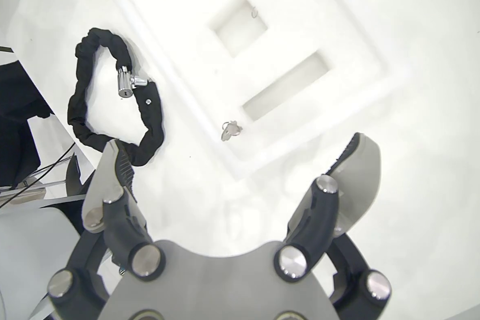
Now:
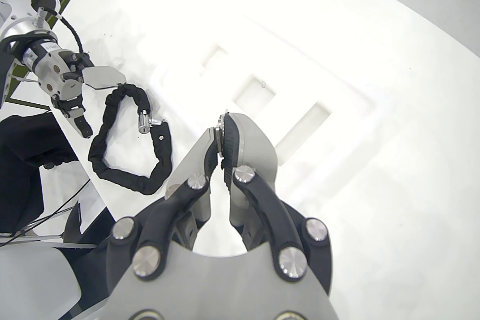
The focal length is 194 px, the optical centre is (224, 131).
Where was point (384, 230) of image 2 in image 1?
[399, 220]
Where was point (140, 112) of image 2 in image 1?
[119, 69]
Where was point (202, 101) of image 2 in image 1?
[197, 58]
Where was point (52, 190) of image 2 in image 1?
[50, 138]
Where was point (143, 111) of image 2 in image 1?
[123, 67]
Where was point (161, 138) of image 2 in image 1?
[148, 102]
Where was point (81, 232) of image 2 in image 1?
[82, 182]
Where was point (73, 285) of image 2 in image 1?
[76, 241]
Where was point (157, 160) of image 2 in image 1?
[145, 129]
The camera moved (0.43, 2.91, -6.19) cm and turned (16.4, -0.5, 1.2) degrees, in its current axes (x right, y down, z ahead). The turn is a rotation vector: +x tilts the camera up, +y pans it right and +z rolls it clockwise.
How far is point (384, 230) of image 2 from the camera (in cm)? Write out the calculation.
Same point in image 1: (399, 220)
Lens distortion: too large to triangulate
Depth ≈ 23.4 cm
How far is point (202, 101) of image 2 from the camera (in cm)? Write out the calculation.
Same point in image 1: (197, 58)
Lens distortion: small
Without the rotation = (197, 58) rotated by (-16.4, 0.5, -1.2) degrees = (199, 117)
Disparity in y = 117 - 101 = 16 px
Pixels from centre = 117 - 131 = -14 px
Depth = (focal length × move down - pixels from centre × move ahead) / disparity = (194 × 2.91 - (-14) × (-6.19)) / 16 = (564.54 - 86.66) / 16 = 477.88 / 16 = 29.9 cm
